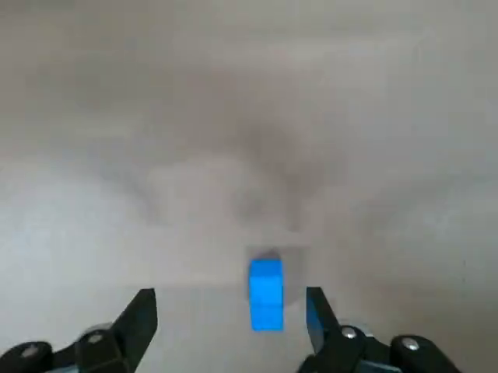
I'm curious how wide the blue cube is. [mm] My estimate is 19 millimetres.
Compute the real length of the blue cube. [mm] It's about 41 millimetres long.
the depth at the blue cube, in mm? Looks like 170 millimetres.
